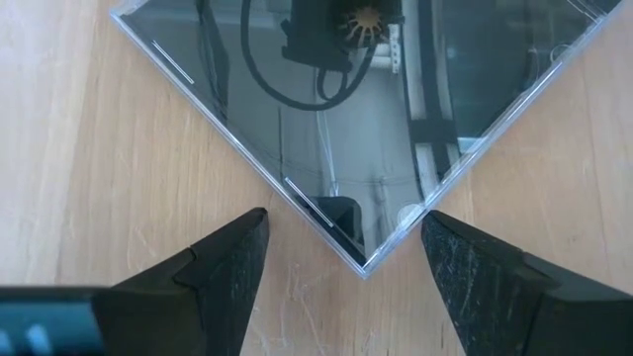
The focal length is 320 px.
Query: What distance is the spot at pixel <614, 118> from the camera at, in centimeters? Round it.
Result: 12
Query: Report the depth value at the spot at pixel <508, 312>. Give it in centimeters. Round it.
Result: 6
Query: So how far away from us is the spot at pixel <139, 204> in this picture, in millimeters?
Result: 106
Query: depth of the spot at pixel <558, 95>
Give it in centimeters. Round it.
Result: 12
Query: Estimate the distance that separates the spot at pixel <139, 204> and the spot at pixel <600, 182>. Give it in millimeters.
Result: 161
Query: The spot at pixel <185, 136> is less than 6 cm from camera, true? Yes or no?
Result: No.
